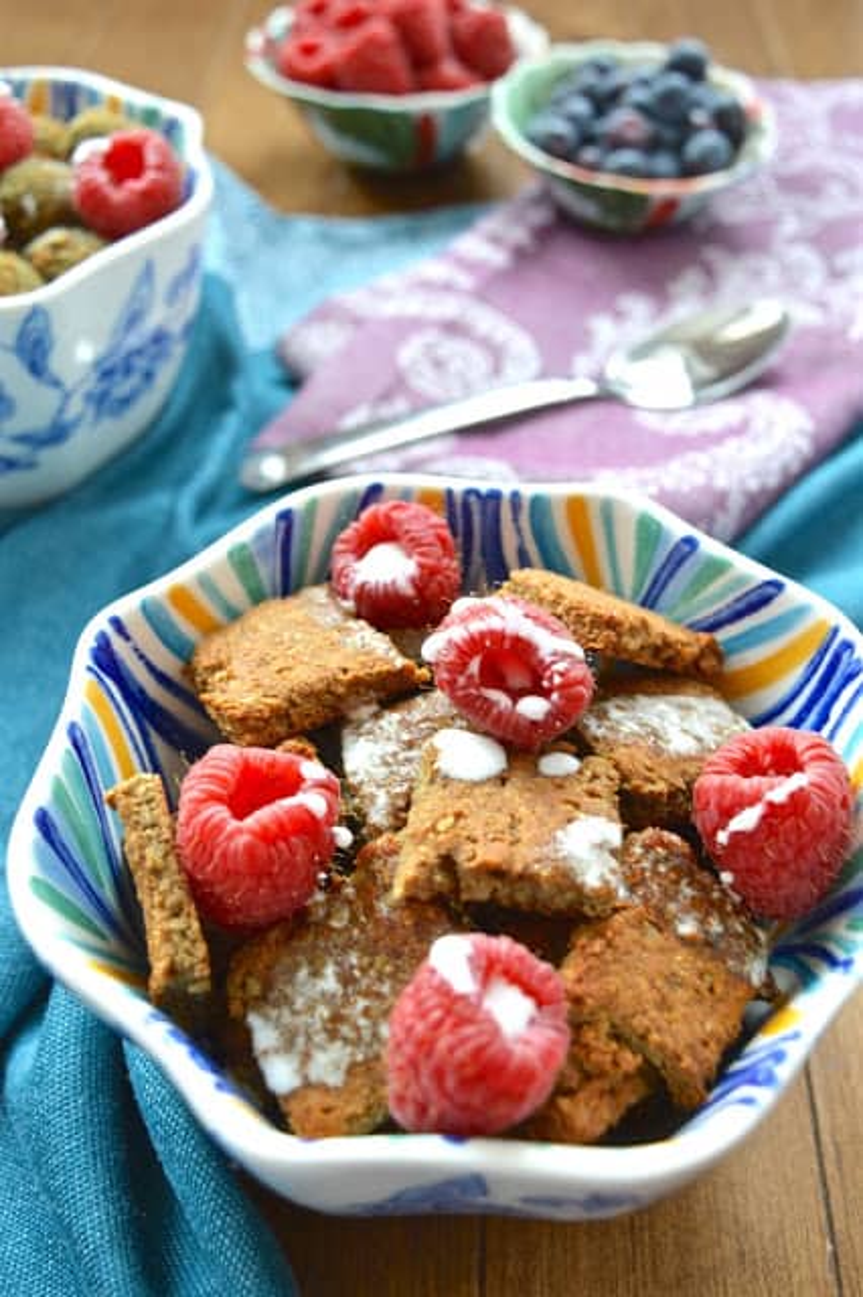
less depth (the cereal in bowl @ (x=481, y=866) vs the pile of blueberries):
the cereal in bowl
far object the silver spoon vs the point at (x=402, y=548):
the silver spoon
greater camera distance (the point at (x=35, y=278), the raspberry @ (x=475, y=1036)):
the point at (x=35, y=278)
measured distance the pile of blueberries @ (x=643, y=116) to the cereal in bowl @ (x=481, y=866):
25 cm
